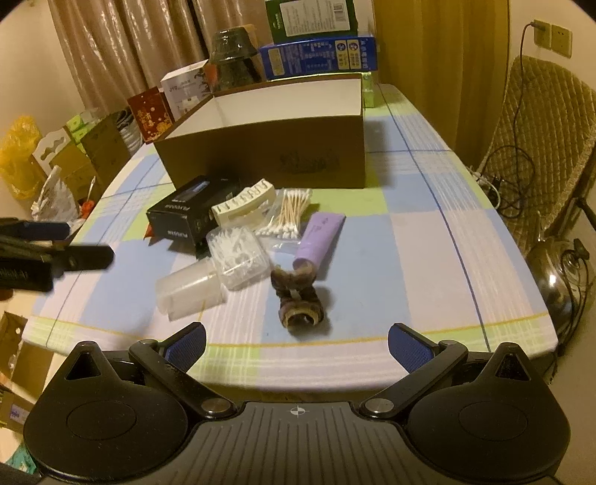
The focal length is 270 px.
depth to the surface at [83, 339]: 293 mm
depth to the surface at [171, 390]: 61 mm
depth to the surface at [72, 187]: 1050 mm
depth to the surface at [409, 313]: 253 mm
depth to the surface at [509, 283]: 245 mm
